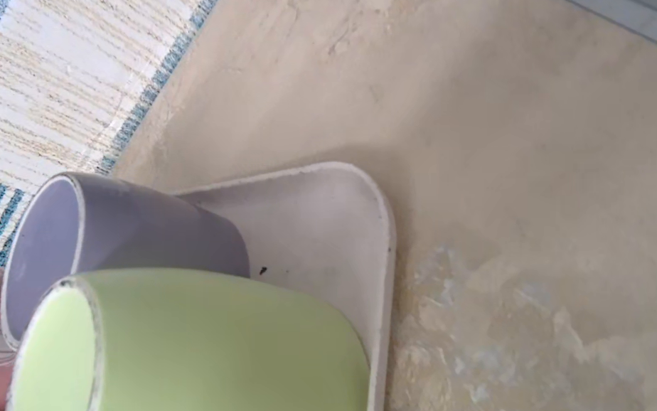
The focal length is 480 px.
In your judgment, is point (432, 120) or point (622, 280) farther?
point (432, 120)

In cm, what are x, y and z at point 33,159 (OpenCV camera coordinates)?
(-25.0, -3.6, 38.0)

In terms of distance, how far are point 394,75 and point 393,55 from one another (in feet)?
0.033

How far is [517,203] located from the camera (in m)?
0.174

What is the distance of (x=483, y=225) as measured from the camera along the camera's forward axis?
0.586ft

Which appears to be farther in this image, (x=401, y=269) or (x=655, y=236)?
(x=401, y=269)

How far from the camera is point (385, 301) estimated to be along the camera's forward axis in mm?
185

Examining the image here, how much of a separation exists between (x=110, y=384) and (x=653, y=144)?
0.168m

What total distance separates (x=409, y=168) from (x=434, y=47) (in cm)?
5.1

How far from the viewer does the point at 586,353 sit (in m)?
0.149

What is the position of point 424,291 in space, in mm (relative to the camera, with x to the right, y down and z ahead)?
(35, 31, 184)

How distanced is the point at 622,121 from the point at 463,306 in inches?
2.88

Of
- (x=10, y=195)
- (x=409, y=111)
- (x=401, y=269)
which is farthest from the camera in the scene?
(x=10, y=195)

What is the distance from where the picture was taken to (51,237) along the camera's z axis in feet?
0.641

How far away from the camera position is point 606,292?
15.1 centimetres

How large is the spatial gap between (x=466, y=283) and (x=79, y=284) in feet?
0.423

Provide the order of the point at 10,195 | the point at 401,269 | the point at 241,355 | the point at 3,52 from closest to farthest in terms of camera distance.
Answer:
1. the point at 241,355
2. the point at 401,269
3. the point at 3,52
4. the point at 10,195

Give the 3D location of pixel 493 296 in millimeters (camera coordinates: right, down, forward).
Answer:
(54, 29, 169)

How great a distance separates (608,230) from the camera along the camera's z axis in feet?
0.511

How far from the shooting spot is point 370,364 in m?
0.182

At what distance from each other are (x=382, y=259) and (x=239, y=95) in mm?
151

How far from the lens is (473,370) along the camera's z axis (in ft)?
0.542
